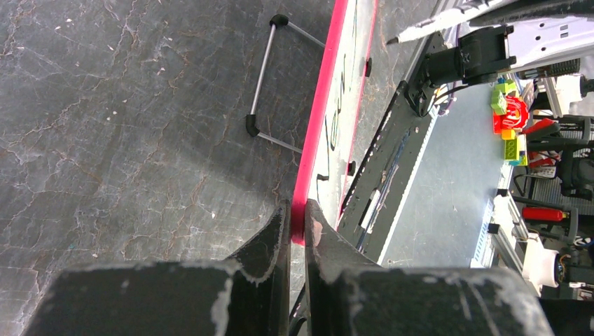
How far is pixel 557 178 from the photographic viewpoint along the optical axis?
3657 millimetres

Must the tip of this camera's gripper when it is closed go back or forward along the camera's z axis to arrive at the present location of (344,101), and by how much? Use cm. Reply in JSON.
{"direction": "forward", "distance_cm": 7.2}

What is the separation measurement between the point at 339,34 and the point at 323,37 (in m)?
0.296

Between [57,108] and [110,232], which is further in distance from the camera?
[110,232]

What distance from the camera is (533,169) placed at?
3.923m

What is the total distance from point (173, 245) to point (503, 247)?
0.874m

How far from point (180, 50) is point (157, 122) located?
3.02 inches

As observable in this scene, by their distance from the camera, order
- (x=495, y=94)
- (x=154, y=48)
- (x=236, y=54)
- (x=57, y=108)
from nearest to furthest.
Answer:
(x=57, y=108) → (x=154, y=48) → (x=236, y=54) → (x=495, y=94)

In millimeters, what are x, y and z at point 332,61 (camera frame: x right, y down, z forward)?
(15, -53, 147)

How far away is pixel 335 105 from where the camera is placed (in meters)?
0.173

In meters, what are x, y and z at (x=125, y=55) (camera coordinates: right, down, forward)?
(-0.156, -0.100, 0.266)

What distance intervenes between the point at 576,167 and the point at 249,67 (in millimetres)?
4240

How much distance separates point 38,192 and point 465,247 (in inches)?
30.51

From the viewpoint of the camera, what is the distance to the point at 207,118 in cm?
31.4

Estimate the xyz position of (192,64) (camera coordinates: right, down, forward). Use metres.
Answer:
(-0.110, -0.105, 0.304)

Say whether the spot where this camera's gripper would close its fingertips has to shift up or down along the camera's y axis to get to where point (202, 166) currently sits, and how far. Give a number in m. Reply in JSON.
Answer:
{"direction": "up", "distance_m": 0.021}

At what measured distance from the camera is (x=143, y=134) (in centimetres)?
27.5

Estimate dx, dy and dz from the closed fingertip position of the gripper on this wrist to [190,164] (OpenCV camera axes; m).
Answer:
(-0.109, -0.023, 0.153)

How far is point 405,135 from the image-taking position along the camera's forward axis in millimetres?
549

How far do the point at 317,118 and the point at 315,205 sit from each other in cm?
4.1

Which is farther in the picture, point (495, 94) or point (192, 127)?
point (495, 94)

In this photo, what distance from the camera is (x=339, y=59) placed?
0.159 metres

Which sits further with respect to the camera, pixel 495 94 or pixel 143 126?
pixel 495 94

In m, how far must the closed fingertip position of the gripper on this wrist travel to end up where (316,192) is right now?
0.017

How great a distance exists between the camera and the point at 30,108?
22.6 centimetres

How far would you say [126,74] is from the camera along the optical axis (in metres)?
0.266

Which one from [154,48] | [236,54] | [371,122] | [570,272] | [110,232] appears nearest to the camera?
[110,232]
